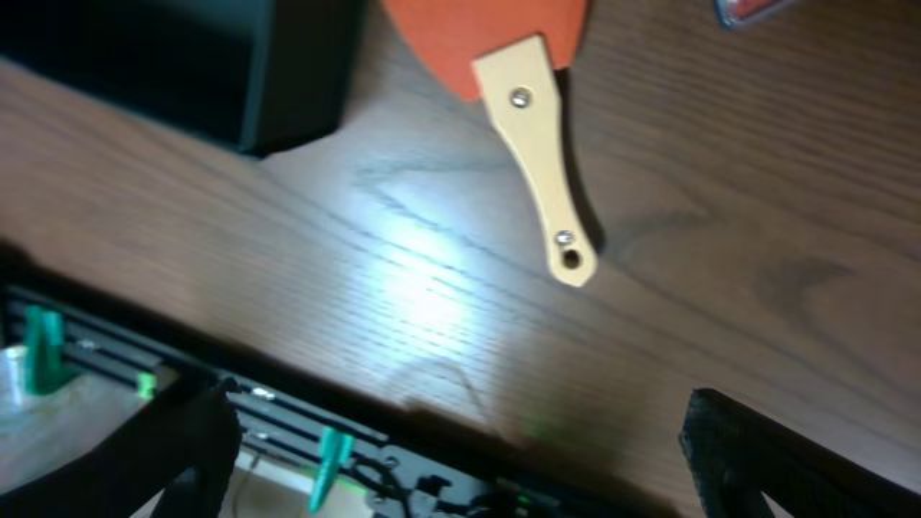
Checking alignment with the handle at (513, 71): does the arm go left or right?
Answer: right
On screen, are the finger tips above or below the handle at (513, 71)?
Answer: below
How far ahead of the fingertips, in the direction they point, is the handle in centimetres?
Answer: 16.6
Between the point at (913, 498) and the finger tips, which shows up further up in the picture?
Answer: the finger tips
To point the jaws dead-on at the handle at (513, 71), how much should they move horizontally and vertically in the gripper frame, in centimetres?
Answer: right by 2.6, then up by 5.9
